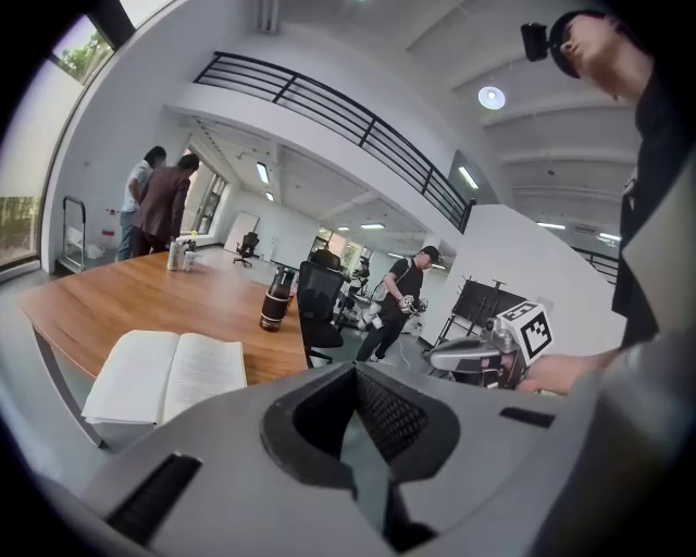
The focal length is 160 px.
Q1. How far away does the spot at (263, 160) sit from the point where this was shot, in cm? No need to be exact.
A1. 280cm

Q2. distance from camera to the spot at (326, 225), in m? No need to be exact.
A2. 5.49m

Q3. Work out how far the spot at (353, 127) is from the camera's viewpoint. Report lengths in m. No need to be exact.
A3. 2.14m

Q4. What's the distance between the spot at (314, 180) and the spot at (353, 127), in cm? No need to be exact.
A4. 164cm

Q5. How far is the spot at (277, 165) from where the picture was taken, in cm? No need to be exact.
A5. 281cm

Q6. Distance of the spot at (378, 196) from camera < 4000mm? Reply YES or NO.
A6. YES

